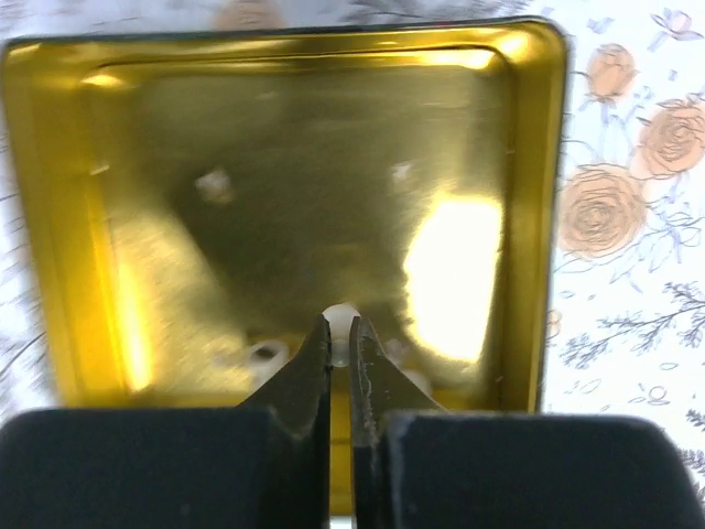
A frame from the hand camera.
how far is it the spot at pixel (257, 180) to the spot at pixel (234, 122)
(in centimeters)
Answer: 2.4 centimeters
The spot at pixel (411, 115) is how far from the camera?
A. 36.9 centimeters
B. 18.7 centimeters
Answer: B.
Determine the distance from the spot at pixel (581, 35) to the spot at pixel (399, 250).
A. 10.8 centimeters
B. 6.7 centimeters
Answer: A.
Depth estimate for the spot at pixel (257, 180), please.
A. 19.3 centimeters
B. 33.4 centimeters
C. 57.6 centimeters
Answer: A.
Determine the distance from the spot at pixel (280, 272) to the spot at pixel (344, 214).
A. 3.7 centimeters
B. 6.1 centimeters
Answer: A.
